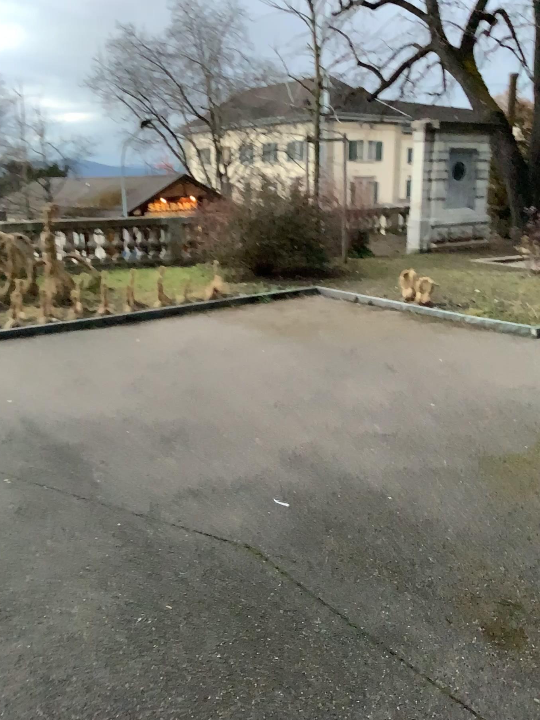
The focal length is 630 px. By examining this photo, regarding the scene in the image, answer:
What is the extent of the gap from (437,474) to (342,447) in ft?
1.91

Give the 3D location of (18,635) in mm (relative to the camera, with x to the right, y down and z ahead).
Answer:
(-861, 942, 2187)

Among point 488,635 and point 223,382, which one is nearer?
point 488,635

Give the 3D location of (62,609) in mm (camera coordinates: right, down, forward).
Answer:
(-751, 902, 2317)

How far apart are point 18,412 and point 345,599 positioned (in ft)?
9.35

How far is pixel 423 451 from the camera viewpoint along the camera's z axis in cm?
359

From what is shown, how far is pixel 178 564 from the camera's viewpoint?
2577 mm

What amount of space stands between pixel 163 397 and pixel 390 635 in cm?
275

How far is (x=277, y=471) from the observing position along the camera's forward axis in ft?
11.1

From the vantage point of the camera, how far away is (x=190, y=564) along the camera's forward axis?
2577mm

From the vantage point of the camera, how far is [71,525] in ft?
9.45

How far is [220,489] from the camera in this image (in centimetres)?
321

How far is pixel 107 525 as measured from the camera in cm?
288

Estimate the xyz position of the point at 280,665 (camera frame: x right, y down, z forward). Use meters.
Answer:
(0.03, 0.97, 2.04)

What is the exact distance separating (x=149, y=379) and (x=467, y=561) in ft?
9.96

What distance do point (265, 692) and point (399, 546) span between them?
95 centimetres

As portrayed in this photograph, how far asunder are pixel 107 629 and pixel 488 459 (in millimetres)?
2190

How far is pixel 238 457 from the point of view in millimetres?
3573

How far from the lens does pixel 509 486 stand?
3.15 meters
